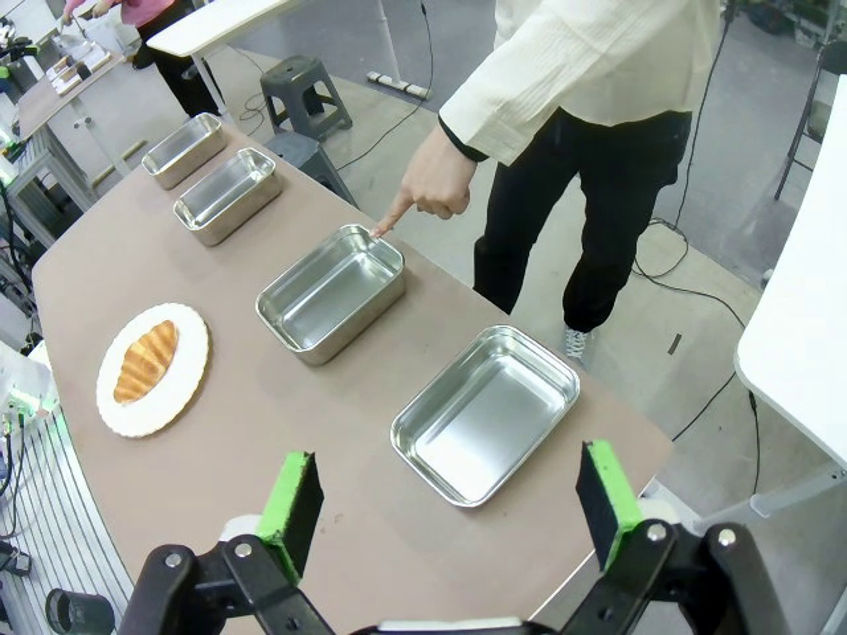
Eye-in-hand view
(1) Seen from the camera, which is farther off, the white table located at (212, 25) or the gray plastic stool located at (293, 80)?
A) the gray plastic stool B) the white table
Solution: A
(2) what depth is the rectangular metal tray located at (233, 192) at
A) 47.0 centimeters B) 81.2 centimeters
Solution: B
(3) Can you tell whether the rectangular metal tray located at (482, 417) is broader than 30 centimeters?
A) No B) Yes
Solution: A
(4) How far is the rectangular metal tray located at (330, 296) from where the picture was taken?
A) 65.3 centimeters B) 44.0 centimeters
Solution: A
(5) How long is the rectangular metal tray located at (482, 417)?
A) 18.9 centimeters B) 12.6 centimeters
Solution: A
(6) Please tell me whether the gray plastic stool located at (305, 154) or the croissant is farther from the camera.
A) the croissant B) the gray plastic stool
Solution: B
